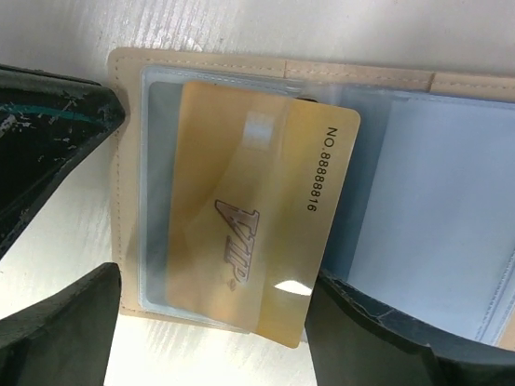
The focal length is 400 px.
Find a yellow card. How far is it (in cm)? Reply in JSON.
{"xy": [265, 143], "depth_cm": 12.7}
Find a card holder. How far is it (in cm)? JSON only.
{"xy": [329, 83], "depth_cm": 13.0}
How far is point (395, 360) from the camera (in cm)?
7.2
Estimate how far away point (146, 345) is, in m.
0.176
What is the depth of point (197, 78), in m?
0.135
